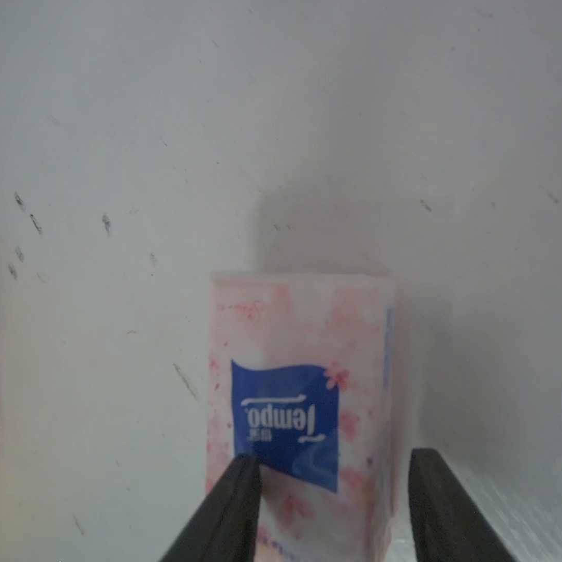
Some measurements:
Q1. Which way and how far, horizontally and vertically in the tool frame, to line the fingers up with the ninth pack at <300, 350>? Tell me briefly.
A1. You'd move 0.5 cm left and 3.1 cm up.

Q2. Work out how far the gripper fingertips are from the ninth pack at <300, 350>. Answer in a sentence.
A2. Measured at the fingertips, my distance to the ninth pack at <300, 350> is 3.2 cm.

